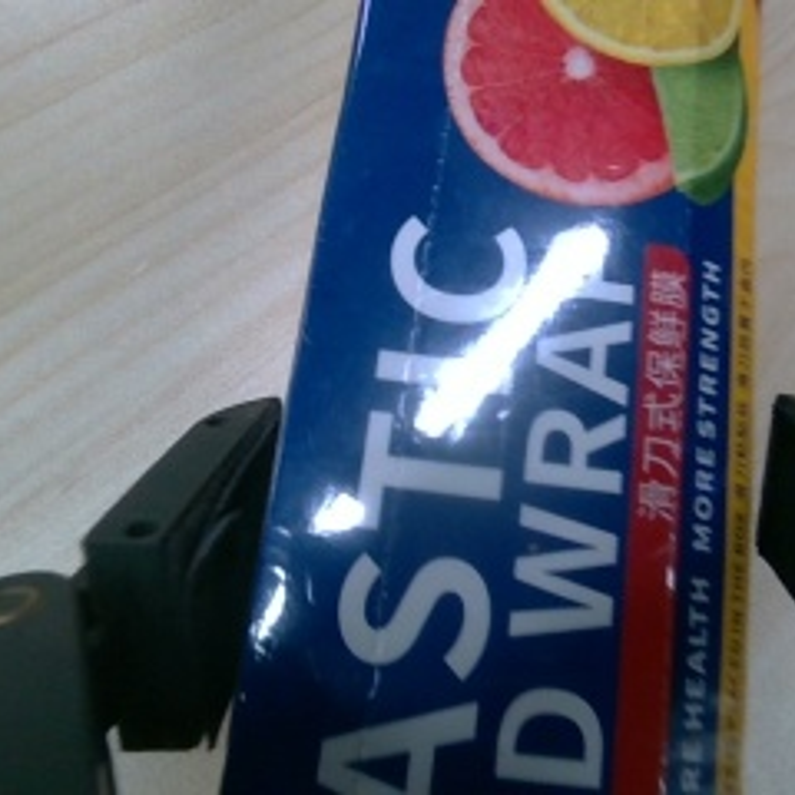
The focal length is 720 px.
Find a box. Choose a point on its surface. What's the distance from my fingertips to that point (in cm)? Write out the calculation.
Where the fingertips would meet: at (518, 445), depth ≈ 11.4 cm
Box: at (498, 637), depth ≈ 6.6 cm
Ahead = object depth - fingertip depth = 6.6 - 11.4 = -4.8 cm
Right of the fingertips ≈ -0.6 cm
Down from the fingertips ≈ 1.5 cm
Straight-line distance = sqrt(ahead^2 + right^2 + down^2) = sqrt((-4.8)^2 + (-0.6)^2 + 1.5^2) = 5.1 cm
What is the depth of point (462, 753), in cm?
6.4
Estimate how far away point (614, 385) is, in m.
0.072
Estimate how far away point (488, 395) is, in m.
0.071
